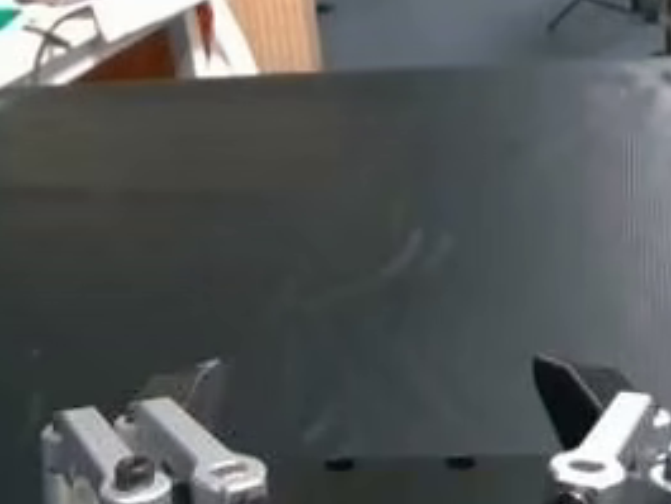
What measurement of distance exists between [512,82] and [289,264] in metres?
0.258

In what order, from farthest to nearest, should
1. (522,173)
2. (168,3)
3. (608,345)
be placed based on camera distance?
(168,3) > (522,173) > (608,345)

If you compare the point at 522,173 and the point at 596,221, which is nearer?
the point at 596,221

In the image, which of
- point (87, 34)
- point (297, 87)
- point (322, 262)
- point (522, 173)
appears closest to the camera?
point (322, 262)

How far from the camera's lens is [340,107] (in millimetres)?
607

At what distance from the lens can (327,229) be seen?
456 mm

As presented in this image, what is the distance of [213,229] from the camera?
47.8 centimetres

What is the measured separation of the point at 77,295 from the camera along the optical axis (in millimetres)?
441

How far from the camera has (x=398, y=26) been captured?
363.5cm

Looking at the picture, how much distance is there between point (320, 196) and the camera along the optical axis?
492 millimetres

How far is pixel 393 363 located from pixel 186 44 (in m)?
1.068

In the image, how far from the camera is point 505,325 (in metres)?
0.359

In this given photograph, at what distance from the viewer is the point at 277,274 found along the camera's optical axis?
426mm

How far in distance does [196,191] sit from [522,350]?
25.8 cm

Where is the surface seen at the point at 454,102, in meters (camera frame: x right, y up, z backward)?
(0.084, 0.106, -0.581)

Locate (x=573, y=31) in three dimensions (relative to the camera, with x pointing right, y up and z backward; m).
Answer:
(0.929, 0.860, -3.178)

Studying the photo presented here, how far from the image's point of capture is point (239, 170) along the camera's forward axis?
1.781ft

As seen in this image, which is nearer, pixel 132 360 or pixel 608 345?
pixel 608 345

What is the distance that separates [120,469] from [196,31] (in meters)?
1.244

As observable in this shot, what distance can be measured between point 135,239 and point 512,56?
2.785 m

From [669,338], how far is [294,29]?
8.300 feet

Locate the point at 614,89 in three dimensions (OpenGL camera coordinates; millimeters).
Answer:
(188, 109, -552)

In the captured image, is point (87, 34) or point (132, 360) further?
point (87, 34)
